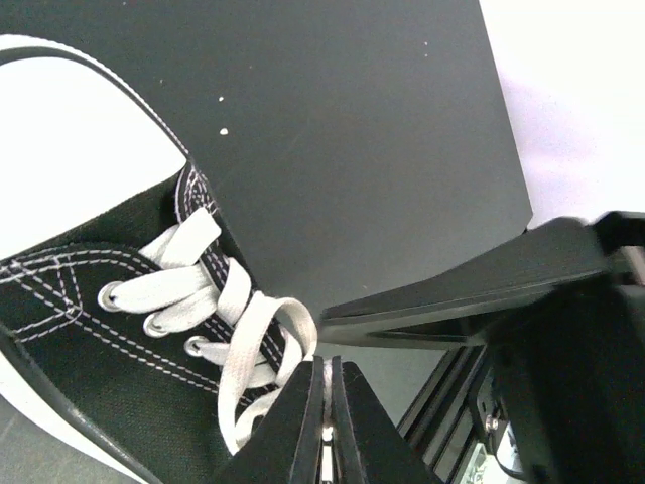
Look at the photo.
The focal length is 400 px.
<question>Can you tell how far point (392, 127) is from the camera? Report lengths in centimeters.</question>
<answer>Depth: 32.8 centimeters.</answer>
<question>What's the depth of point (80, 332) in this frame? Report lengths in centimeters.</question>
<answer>11.6 centimeters, roughly.</answer>
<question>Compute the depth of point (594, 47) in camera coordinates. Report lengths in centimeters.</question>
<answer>Roughly 51.8 centimeters from the viewpoint.</answer>
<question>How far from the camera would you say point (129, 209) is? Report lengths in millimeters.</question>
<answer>Depth: 121 millimeters.</answer>
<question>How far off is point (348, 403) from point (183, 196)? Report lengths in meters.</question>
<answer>0.093 meters or so.</answer>
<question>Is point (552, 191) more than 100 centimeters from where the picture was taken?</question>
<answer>No.</answer>
